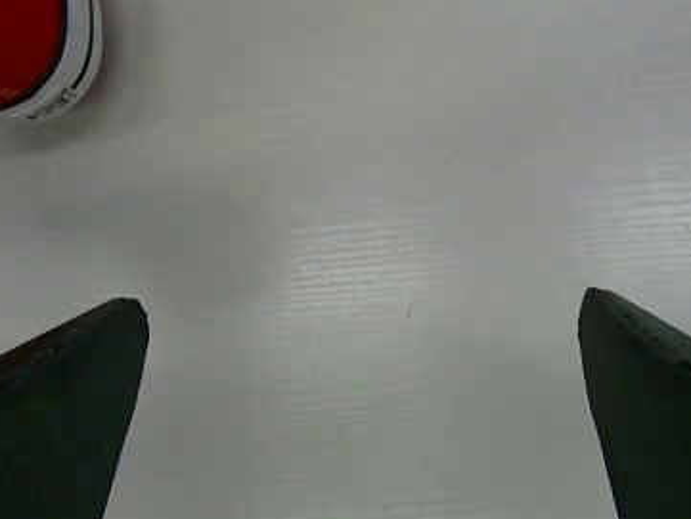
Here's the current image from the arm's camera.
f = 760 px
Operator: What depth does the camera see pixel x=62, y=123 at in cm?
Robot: 36.2 cm
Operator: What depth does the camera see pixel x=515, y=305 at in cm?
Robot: 30.2 cm
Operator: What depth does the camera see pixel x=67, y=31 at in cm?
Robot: 30.5 cm
